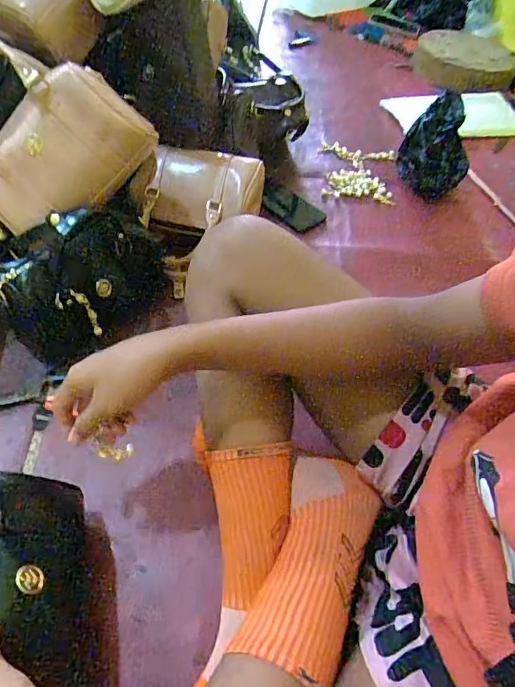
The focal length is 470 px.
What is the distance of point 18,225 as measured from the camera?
2.134 ft

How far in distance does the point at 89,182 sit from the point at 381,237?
591mm

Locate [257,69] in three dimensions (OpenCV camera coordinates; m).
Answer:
(-0.001, -0.711, 1.227)

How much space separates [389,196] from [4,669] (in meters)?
1.012

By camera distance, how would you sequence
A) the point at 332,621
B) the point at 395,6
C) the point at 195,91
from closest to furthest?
the point at 332,621 < the point at 195,91 < the point at 395,6

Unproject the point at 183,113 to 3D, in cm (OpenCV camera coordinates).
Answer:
(-14.5, -45.2, 92.9)

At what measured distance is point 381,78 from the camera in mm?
1471

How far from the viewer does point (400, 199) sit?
1.036m

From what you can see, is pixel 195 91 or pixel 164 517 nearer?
pixel 164 517

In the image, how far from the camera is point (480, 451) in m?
0.374

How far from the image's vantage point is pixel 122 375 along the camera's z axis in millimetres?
427

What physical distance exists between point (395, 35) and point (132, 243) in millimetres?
1569

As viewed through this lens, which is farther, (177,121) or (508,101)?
(508,101)

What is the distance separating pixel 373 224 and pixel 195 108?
0.431 m

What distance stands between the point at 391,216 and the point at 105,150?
2.080 ft

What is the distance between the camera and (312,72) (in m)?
1.405

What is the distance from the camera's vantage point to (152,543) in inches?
21.68

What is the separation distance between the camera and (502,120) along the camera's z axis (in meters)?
1.408

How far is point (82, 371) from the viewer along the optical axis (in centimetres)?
42.9

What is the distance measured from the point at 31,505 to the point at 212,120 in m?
0.784

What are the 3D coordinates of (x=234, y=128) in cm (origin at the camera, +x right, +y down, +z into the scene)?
(-4.7, -43.9, 96.8)

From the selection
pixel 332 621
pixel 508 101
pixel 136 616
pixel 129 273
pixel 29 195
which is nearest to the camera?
pixel 332 621

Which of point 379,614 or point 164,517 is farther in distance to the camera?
point 164,517
